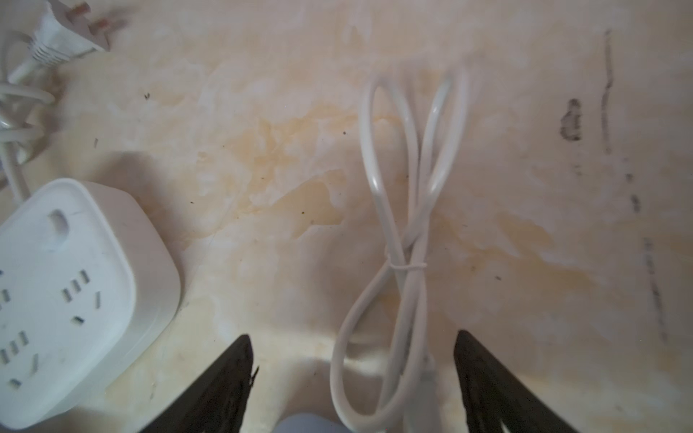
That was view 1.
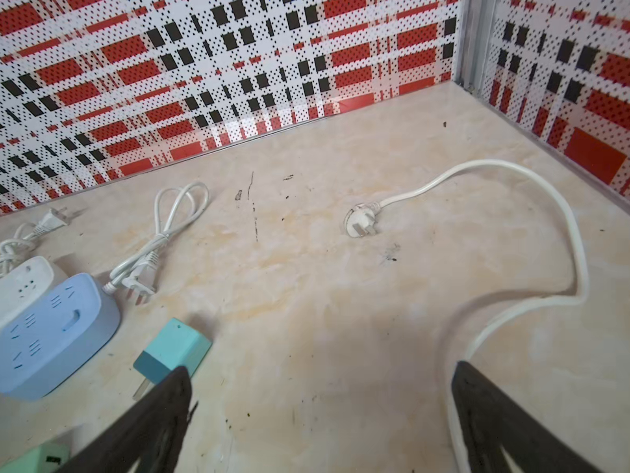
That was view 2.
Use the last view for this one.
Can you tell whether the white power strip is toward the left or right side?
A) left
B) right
A
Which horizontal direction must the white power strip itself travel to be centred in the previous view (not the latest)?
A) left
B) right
B
